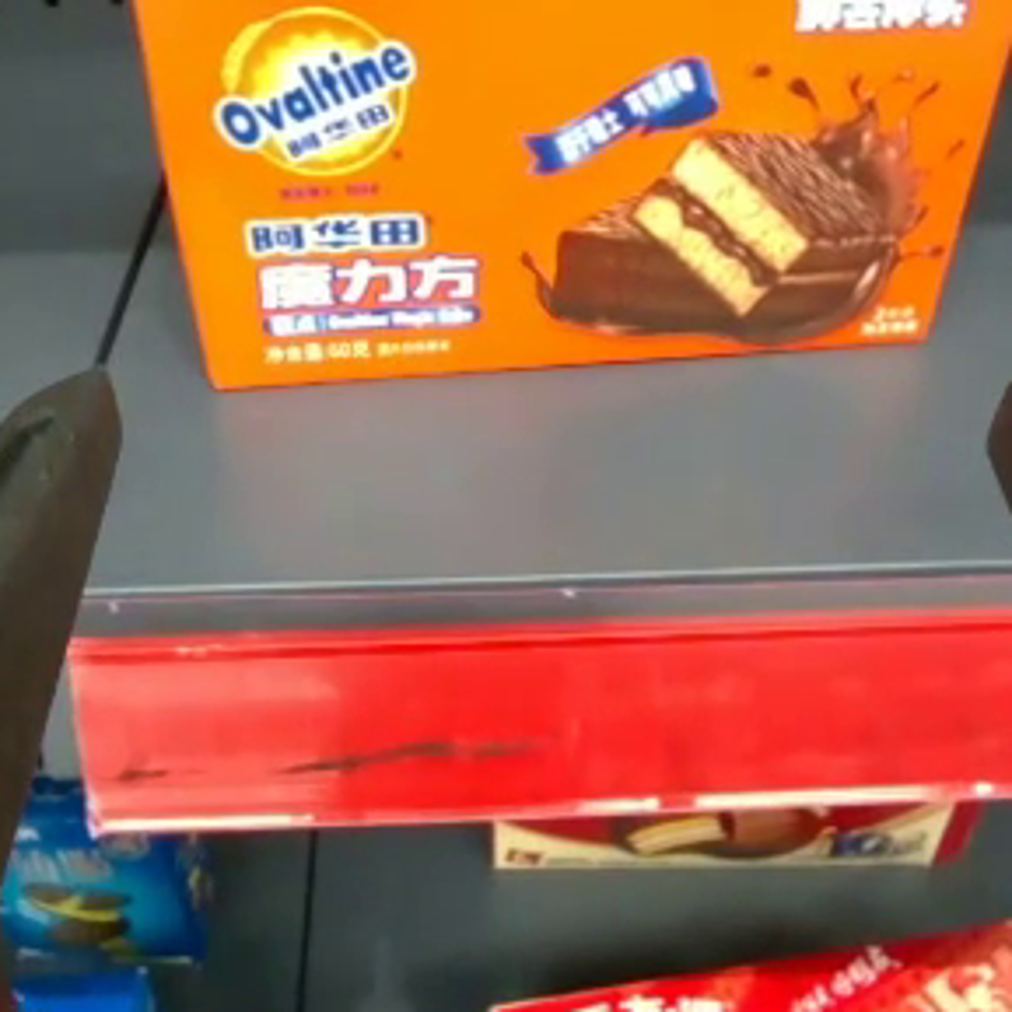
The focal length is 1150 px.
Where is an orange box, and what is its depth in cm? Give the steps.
Pixel: (576, 117)
Edge pixels: (158, 144), (991, 115)
Apparent size = sqrt((991 - 158)^2 + (144 - 115)^2) = 834 px
Physical size ≈ 17.5 cm
Distance = focal length * physical size / apparent size = 1150 * 17.5 / 834 = 24.1 cm
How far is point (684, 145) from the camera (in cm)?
24.5
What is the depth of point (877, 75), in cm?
23.7
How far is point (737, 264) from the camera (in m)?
0.264
